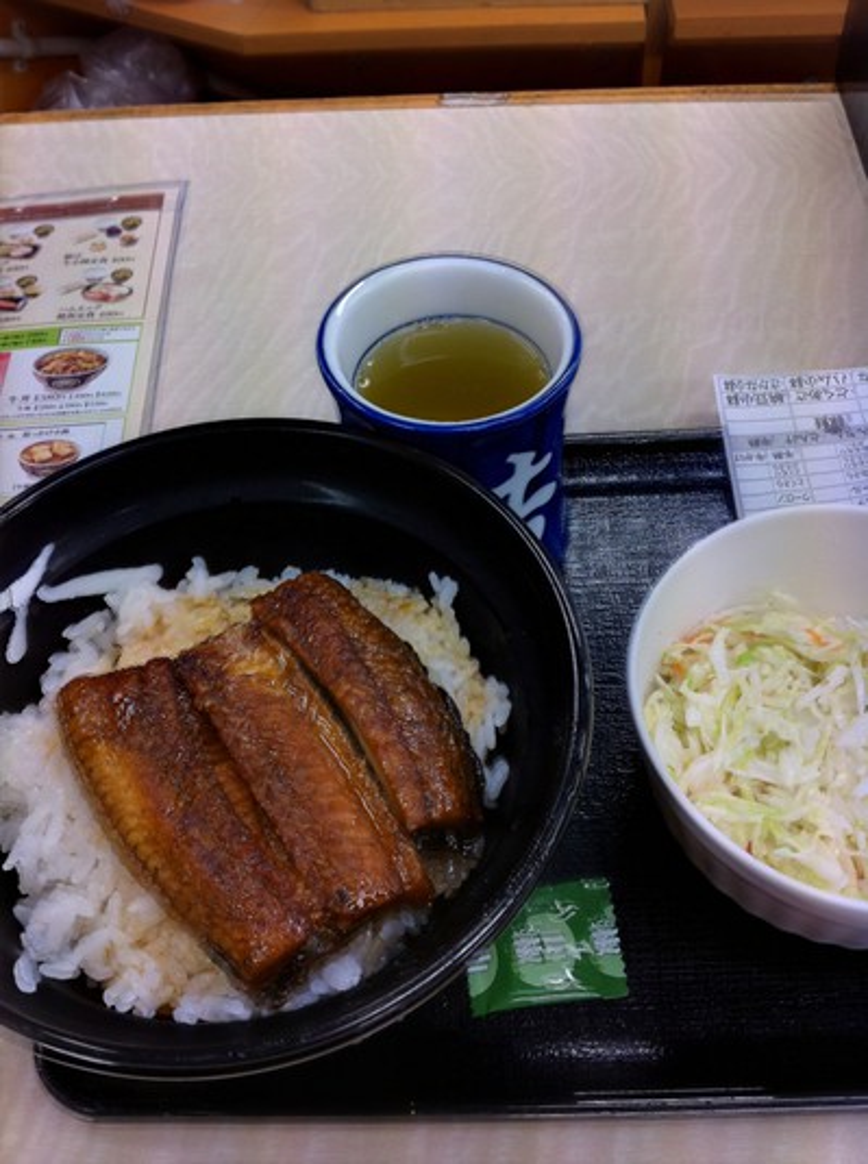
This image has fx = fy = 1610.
Which is closer to where the photo was taken from, the green tea or the grilled eel fillet at (190, 821)?
Answer:
The grilled eel fillet
How big is the blue ceramic teacup along its longest side? A rough figure will do.
Answer:
Approx. 11 centimetres
How wide does the grilled eel fillet at (190, 821) measure? A rough figure will do.
Answer:
Approx. 4 centimetres
Could a parallel gripper set to 9 centimetres close around the blue ceramic teacup? Answer yes or no.
Answer:
Yes
How long do you think the grilled eel fillet at (190, 821) is? A rough figure will do.
Answer:
Approx. 10 centimetres
